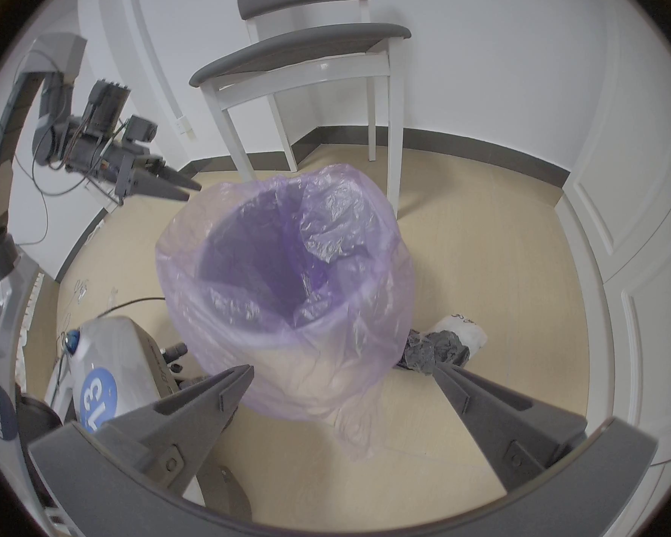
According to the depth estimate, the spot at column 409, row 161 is 69.2 cm from the camera.
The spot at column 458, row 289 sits 37.6 cm from the camera.
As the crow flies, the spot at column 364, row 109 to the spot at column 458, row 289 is 80.9 cm.
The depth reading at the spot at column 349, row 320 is 14.5 cm.
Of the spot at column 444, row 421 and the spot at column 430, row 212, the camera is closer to the spot at column 444, row 421.
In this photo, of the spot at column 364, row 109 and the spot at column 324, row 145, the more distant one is the spot at column 324, row 145.
